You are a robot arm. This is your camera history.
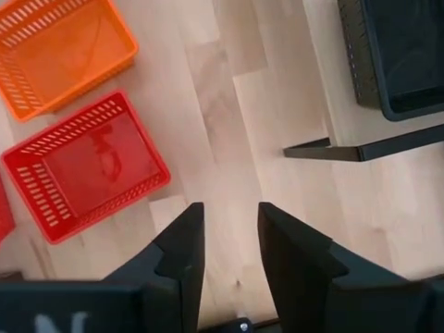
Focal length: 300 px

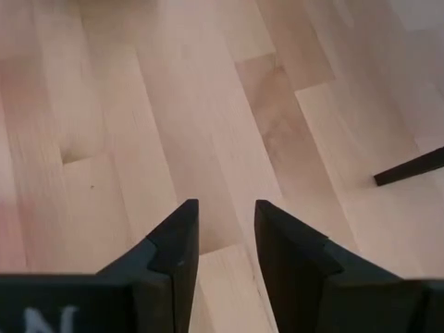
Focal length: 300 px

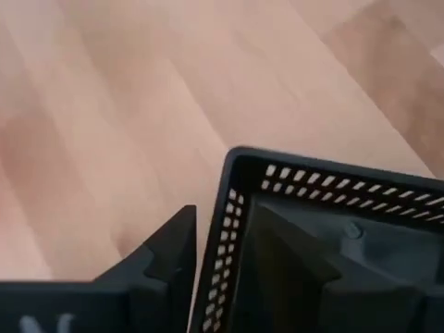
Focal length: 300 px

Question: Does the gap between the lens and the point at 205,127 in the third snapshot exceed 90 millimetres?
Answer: yes

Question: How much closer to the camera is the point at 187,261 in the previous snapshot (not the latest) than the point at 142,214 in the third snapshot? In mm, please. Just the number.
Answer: 117

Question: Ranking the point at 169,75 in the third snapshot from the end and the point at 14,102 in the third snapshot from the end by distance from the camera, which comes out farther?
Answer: point at 169,75 in the third snapshot from the end

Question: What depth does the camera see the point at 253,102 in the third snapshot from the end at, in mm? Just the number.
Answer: 374

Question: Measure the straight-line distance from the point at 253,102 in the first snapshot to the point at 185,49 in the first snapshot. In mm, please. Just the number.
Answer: 103

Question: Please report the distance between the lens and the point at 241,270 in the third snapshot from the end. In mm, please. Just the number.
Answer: 392

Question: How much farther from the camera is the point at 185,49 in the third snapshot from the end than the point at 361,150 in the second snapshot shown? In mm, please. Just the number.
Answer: 66

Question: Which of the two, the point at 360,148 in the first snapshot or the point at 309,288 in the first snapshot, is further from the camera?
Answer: point at 360,148 in the first snapshot

